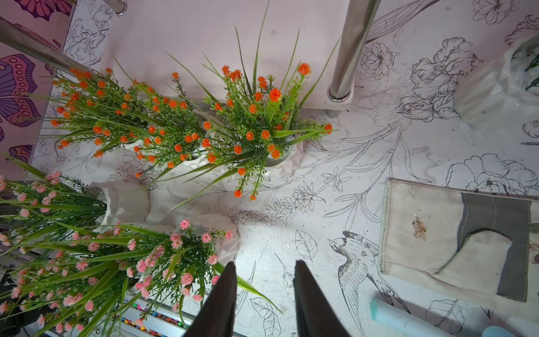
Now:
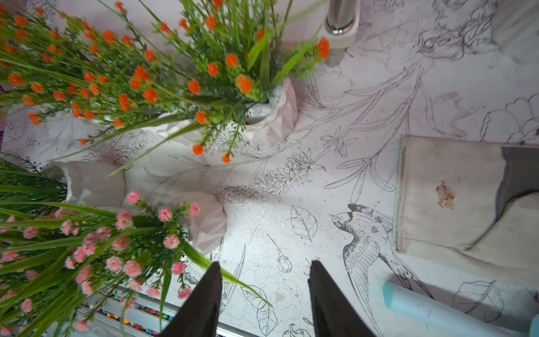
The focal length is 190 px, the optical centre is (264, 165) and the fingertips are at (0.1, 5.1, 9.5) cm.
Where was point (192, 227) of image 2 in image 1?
[217, 246]
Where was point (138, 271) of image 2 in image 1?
[191, 281]
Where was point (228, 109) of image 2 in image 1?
[258, 163]
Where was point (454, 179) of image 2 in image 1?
[426, 215]
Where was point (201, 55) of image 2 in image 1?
[242, 125]
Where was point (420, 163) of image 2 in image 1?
[400, 201]
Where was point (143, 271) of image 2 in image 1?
[192, 281]
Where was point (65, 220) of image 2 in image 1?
[129, 239]
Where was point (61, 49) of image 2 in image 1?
[130, 106]
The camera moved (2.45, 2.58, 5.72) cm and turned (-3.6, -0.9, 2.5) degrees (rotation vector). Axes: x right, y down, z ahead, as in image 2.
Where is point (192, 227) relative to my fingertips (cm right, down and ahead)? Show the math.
Same point in image 1: (217, 246)
Lens distortion: small
Corrected for the turn = (217, 246) rotated by (3.6, 0.9, -2.5) degrees = (224, 234)
Shift in x = 224 - 192 = 32 px
Pixels from centre = 224 - 264 = -40 px
Depth = (focal length * move right - pixels from centre * move ahead) / shift = (190 * 2.45 - (-40) * 5.72) / 32 = (465.5 - (-228.8)) / 32 = 694.3 / 32 = 21.7 cm
Right of the camera: about -8.2 cm
Down from the camera: about 6.6 cm
Offset = (right, down, depth) - fingertips = (-8.2, 6.6, 21.7) - (0.1, 5.1, 9.5) = (-8.3, 1.5, 12.2) cm
Between the fingers? no
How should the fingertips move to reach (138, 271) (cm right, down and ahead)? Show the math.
Same point in image 1: (191, 281)
Lens distortion: small
Corrected for the turn = (191, 281) rotated by (3.6, 0.9, -2.5) degrees = (202, 267)
Shift in x = 202 - 138 = 64 px
Pixels from centre = 202 - 264 = -62 px
Depth = (focal length * move right - pixels from centre * move ahead) / shift = (190 * 2.45 - (-62) * 5.72) / 64 = (465.5 - (-354.64)) / 64 = 820.14 / 64 = 12.8 cm
Right of the camera: about -8.5 cm
Down from the camera: about 6.7 cm
Offset = (right, down, depth) - fingertips = (-8.5, 6.7, 12.8) - (0.1, 5.1, 9.5) = (-8.6, 1.6, 3.3) cm
Between the fingers? no
